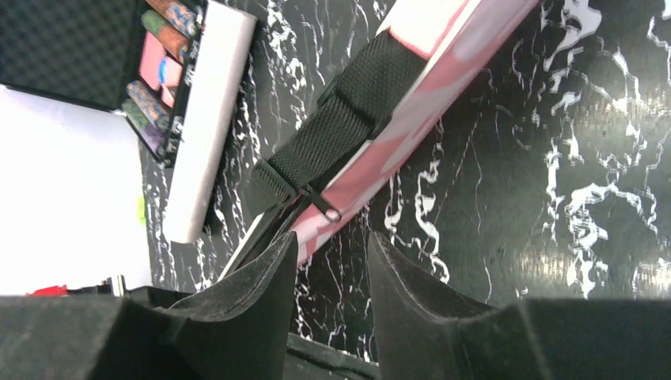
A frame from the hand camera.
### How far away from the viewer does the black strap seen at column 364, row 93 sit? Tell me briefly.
Estimated at 0.127 m.

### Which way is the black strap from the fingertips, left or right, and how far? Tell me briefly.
Maybe 0.012 m right.

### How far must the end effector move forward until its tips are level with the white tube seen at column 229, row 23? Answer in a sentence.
That'd be 0.389 m.

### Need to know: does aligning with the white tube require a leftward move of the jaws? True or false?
true

